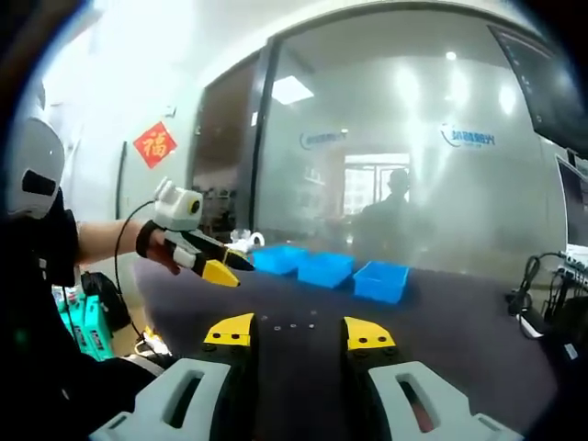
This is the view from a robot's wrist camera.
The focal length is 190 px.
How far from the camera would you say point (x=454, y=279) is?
Along the camera's viewing axis, point (x=454, y=279) is 19.3 inches out.
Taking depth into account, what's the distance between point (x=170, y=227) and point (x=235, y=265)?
Straight-line distance, point (x=170, y=227) to point (x=235, y=265): 4.7 inches.
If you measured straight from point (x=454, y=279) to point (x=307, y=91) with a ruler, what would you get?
Measured point to point, point (x=454, y=279) and point (x=307, y=91) are 42.3 inches apart.
